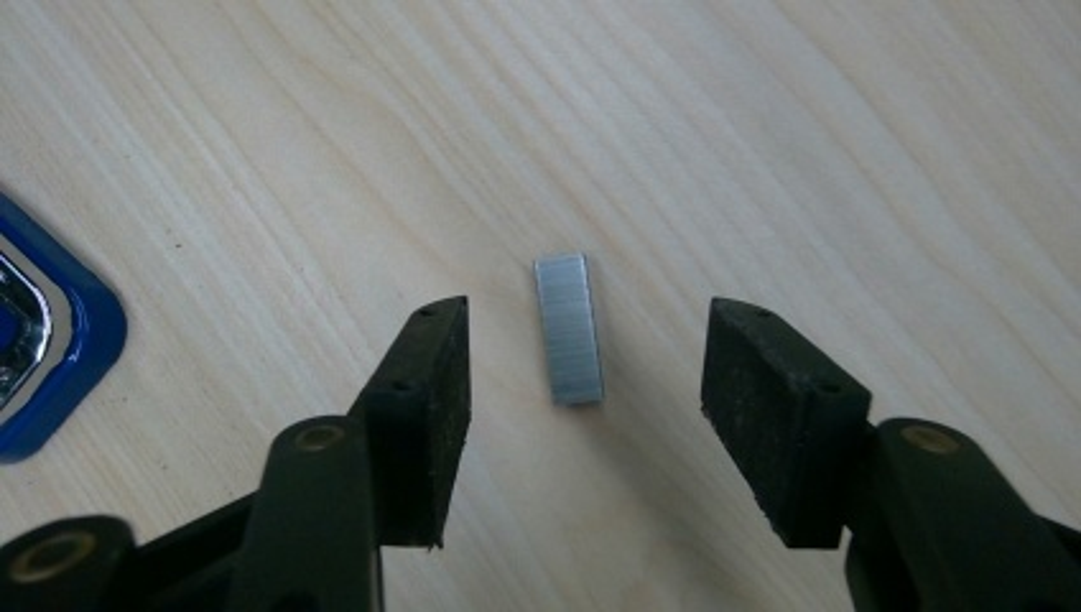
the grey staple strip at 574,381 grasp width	1.2cm.
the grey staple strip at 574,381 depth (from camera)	13.5cm.
